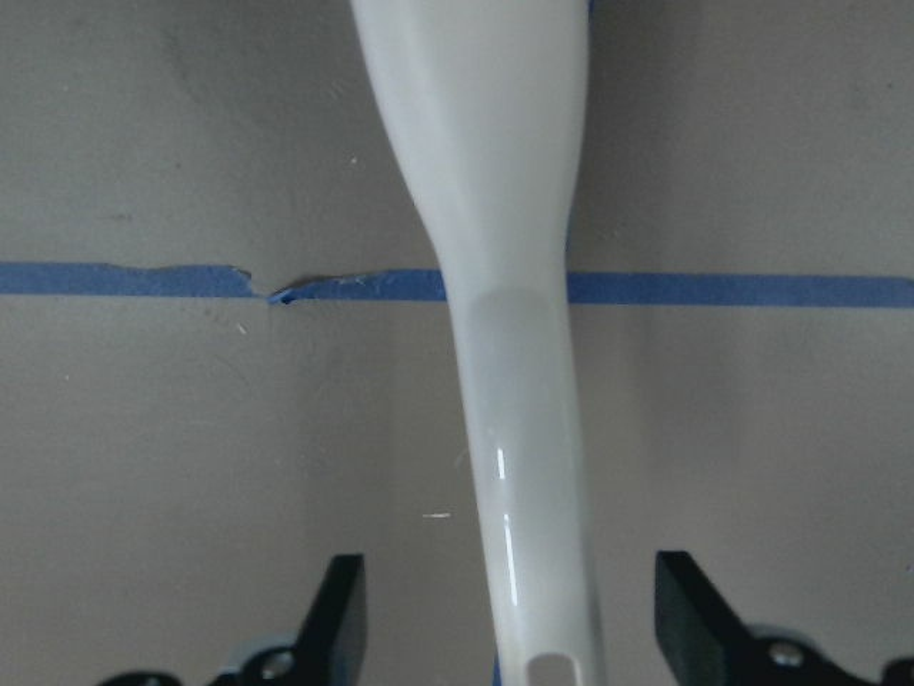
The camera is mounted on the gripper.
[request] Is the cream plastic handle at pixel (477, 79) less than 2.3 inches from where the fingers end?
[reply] No
